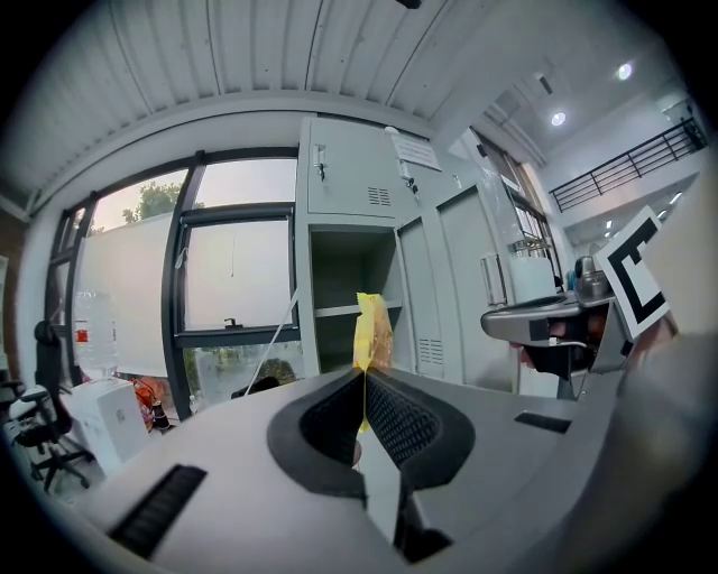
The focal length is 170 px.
<question>Depth to the spot at (230, 320), please. Tell me briefly.</question>
<answer>The spot at (230, 320) lies at roughly 890mm from the camera.</answer>
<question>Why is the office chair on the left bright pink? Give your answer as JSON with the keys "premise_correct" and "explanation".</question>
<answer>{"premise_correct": false, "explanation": "The office chair on the left isn't bright pink; it looks mostly black."}</answer>
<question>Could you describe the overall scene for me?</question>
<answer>This is a wide fisheye view of a bright indoor room with a ribbed white ceiling, dark-framed windows and a tall pale metal cabinet standing partly open. In the foreground, a gripper with black textured fingers holds something thin and yellow. A water dispenser and an office chair are on the left, while another handheld device with a black-and-white marker is on the right.</answer>
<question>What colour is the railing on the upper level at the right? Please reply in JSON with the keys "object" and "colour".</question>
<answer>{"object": "upper-level railing", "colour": "black"}</answer>
<question>Quick one: depth of the spot at (374, 326)? Use a full sentence.</question>
<answer>The camera sees the spot at (374, 326) at a depth of 124mm.</answer>
